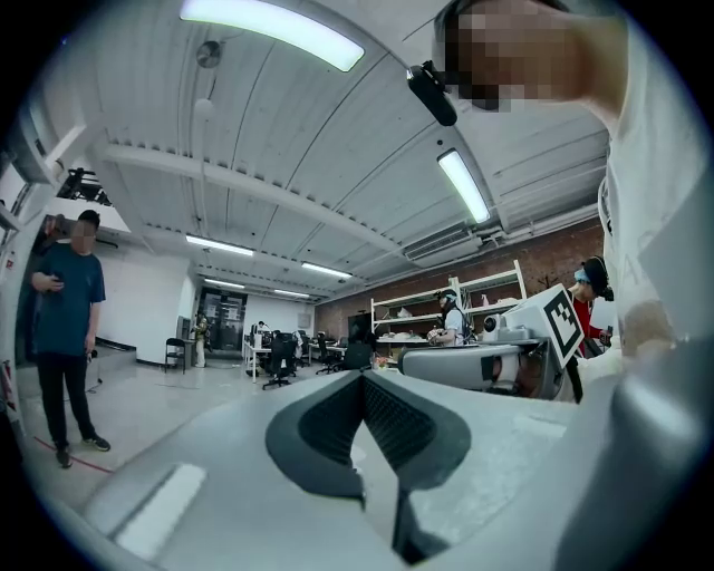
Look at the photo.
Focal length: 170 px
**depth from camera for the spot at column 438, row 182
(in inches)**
I'd estimate 72.4 inches.

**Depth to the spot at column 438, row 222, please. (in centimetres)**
Close to 264.1 centimetres.

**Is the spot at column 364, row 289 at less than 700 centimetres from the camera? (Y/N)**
Y

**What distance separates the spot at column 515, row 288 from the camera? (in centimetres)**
Maybe 229.7 centimetres.

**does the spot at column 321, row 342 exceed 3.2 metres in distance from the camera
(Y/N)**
Y

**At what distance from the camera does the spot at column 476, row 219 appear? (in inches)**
It's 74.4 inches away.

